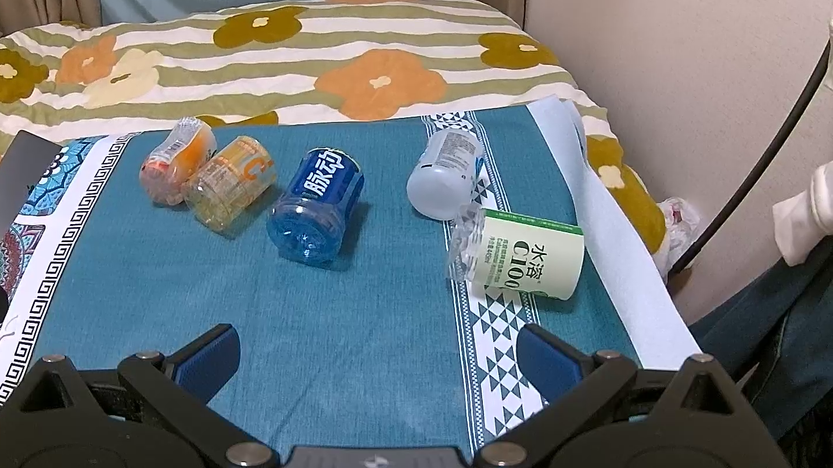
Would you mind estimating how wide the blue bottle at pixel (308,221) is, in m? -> Approx. 0.058m
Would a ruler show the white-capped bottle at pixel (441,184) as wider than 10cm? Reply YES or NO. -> NO
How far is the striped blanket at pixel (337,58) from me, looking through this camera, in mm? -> Approx. 996mm
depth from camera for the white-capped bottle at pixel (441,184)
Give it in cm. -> Approx. 37.5cm
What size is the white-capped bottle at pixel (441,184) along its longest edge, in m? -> Approx. 0.091m
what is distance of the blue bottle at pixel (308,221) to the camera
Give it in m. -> Approx. 0.340m
